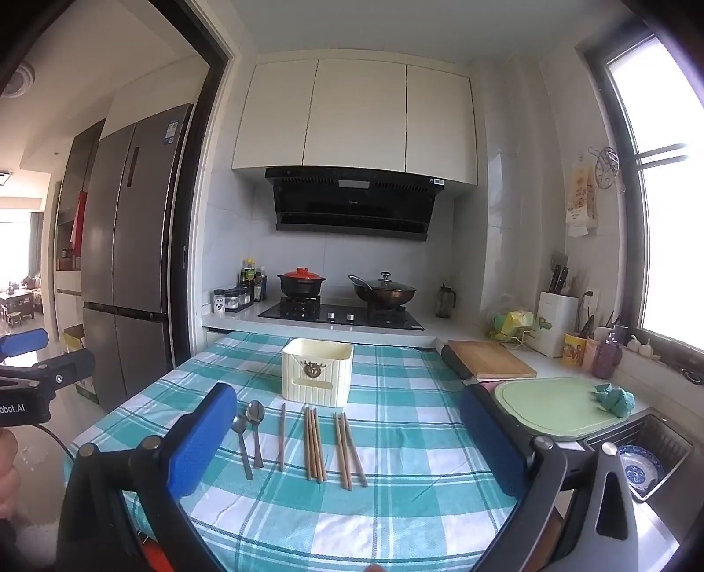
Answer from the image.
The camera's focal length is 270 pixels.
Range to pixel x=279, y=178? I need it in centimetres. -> Approximately 123.0 centimetres.
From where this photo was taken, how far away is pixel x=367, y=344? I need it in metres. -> Approximately 1.107 metres.
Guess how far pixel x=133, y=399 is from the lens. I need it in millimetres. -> Approximately 476 millimetres.
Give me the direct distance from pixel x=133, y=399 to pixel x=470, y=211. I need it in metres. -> Approximately 1.617 metres.
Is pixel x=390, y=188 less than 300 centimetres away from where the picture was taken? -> Yes.
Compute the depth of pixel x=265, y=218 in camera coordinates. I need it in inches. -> Approximately 63.3 inches.
